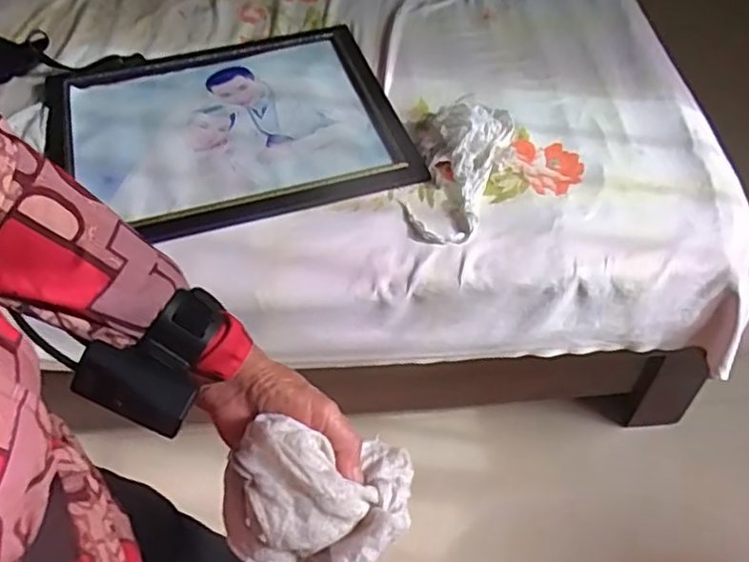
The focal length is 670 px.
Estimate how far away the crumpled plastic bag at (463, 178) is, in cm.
101.9
